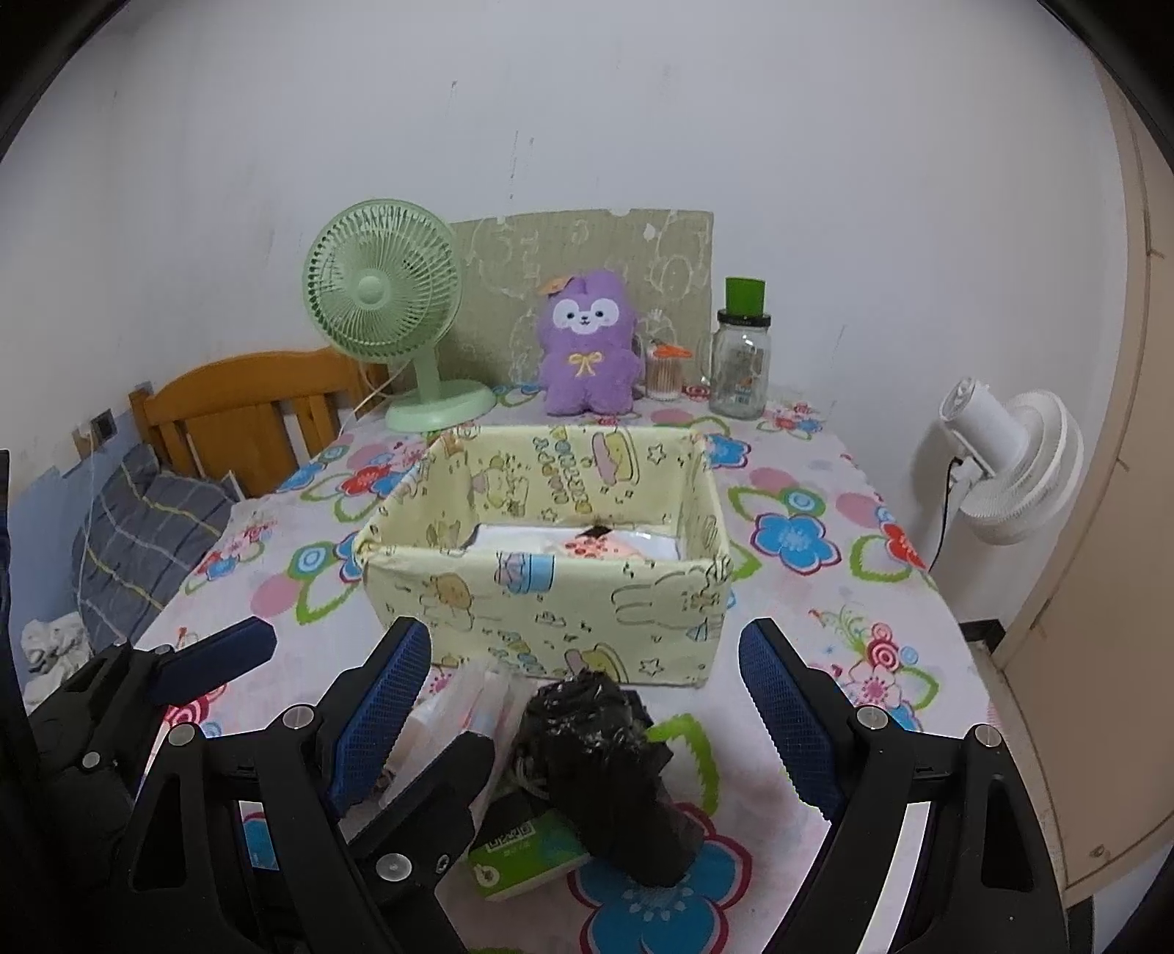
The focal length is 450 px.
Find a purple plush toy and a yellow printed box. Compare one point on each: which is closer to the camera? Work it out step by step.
Purple plush toy: at (588, 369), depth ≈ 57.0 cm
Yellow printed box: at (642, 621), depth ≈ 21.5 cm
Depths: 21.5 < 57.0
Closer to the camera: yellow printed box
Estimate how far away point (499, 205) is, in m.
0.574
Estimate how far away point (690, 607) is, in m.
0.207
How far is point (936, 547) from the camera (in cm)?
63.3
